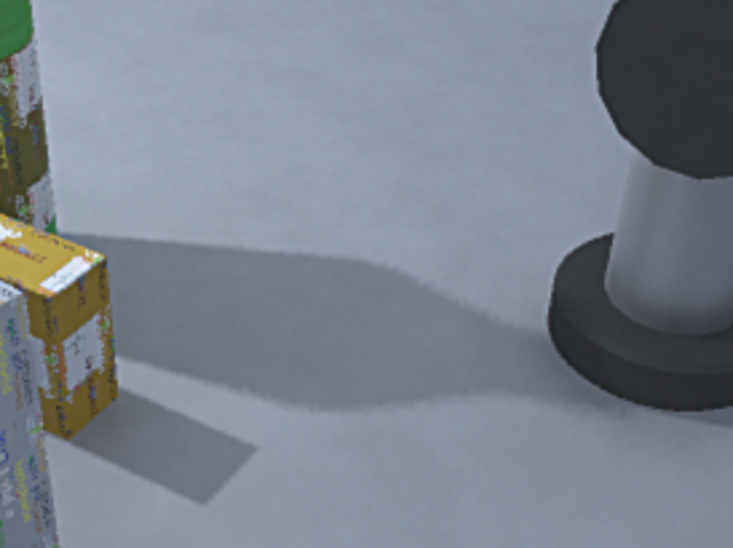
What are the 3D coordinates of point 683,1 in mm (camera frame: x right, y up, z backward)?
(148, 127, -635)

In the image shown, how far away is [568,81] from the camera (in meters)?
1.07

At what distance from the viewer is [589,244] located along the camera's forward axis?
0.82 m

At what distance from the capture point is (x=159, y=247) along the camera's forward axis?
85.3 cm

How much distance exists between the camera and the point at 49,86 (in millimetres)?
1012

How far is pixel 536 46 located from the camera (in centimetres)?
111.4

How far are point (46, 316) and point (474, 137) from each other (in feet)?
1.39

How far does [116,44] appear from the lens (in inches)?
42.29

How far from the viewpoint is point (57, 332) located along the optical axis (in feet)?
2.18

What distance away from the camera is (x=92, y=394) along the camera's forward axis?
0.71 m

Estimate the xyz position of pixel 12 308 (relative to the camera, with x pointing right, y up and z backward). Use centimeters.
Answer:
(-14.0, -1.4, -53.2)

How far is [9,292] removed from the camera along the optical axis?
53.3 cm

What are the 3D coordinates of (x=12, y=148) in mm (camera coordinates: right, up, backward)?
(-193, 68, -744)
